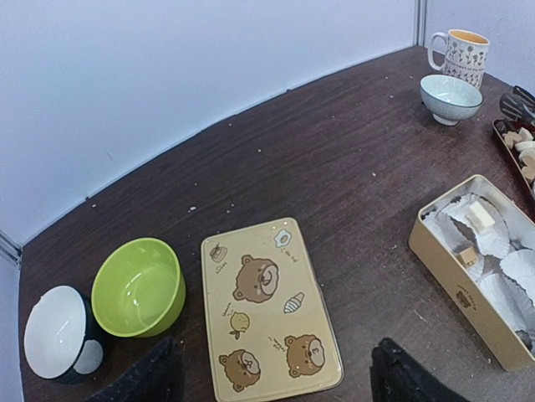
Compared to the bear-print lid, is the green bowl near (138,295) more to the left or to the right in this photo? Left.
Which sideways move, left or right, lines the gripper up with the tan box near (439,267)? Right.
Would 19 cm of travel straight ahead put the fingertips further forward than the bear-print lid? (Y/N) Y.
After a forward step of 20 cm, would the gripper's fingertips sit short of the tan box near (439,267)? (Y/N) N.
